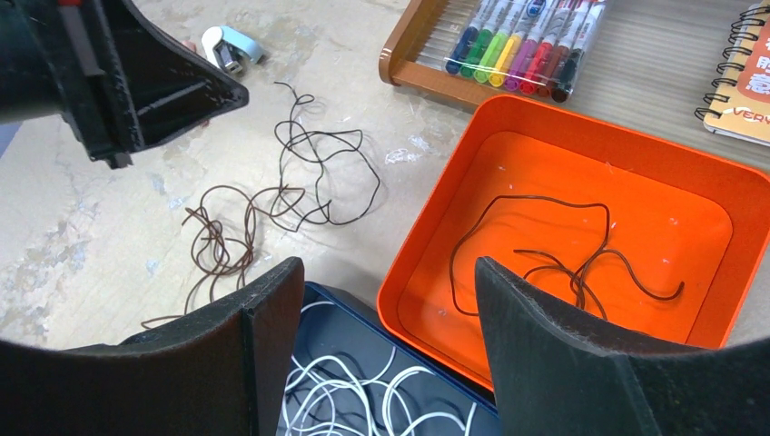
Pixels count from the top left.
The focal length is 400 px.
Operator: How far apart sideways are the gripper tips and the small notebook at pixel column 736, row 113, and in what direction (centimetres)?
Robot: Right: 22.7 centimetres
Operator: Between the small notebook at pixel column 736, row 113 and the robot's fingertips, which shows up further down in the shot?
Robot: The robot's fingertips
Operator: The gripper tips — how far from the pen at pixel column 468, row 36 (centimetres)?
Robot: About 25.0 centimetres
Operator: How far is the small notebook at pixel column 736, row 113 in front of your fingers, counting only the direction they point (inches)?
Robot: About 5.3 inches
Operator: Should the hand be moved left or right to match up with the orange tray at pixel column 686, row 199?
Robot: Right
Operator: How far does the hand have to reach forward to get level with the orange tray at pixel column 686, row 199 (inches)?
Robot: About 4.1 inches
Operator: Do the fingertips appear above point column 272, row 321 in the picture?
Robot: Yes
